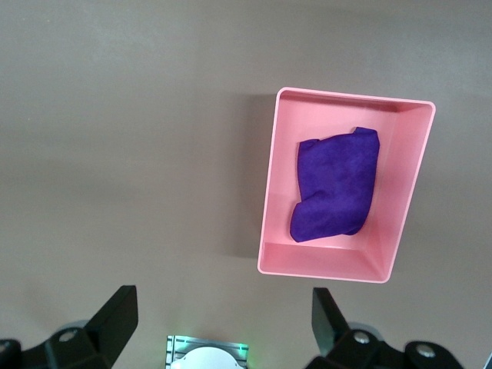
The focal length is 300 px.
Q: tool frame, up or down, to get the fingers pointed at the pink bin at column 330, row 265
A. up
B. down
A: B
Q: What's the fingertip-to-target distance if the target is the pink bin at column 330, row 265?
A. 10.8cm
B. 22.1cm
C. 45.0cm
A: C
